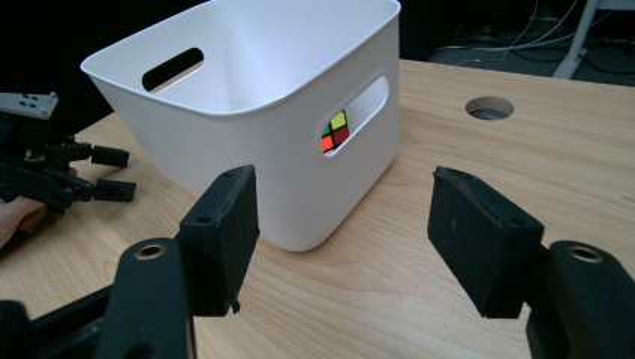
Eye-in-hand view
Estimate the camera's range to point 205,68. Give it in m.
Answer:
Its depth is about 0.402 m.
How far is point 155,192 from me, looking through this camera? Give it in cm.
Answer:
38.3 cm from the camera.
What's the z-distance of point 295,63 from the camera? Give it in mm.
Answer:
372 mm or so.
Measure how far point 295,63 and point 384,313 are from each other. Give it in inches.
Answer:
About 11.0 in apart.
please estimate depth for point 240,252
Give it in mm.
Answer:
It's roughly 84 mm from the lens.
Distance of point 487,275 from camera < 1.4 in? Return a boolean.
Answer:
false
